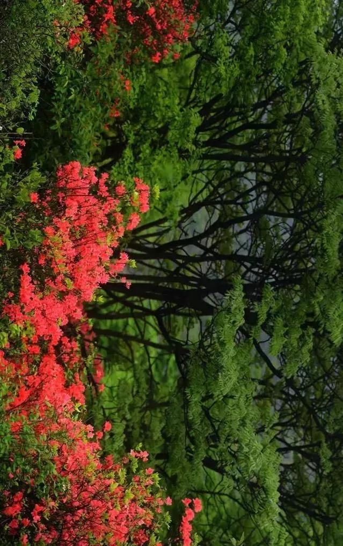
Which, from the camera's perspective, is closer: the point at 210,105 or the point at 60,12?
the point at 60,12

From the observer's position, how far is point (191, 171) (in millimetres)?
10828

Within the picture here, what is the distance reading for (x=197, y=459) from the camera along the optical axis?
923 centimetres

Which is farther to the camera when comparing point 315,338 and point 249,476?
point 315,338

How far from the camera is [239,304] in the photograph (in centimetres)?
811

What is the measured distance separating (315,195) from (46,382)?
4387mm

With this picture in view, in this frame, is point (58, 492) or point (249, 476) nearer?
point (58, 492)

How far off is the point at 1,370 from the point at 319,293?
13.3 feet

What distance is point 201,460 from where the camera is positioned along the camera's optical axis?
30.7 feet

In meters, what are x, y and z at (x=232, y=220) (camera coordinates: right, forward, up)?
(0.98, 9.96, 0.84)

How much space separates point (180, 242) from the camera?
10922mm

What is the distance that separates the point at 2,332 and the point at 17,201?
1.38m

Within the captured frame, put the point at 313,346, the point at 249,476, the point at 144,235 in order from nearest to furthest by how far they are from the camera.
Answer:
the point at 249,476 < the point at 313,346 < the point at 144,235

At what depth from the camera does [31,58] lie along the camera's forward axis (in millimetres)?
6812

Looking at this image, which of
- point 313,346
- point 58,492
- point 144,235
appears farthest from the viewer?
point 144,235

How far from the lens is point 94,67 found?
8570mm

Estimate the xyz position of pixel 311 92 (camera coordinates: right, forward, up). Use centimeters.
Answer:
(210, 931, 271)

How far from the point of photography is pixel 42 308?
22.8 feet

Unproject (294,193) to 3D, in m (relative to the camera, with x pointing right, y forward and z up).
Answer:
(1.96, 9.88, 1.27)

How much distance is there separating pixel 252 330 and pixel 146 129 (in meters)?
3.60

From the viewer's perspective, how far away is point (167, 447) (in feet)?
34.3

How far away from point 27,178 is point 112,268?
1.69m

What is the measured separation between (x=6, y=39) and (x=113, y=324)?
832 centimetres
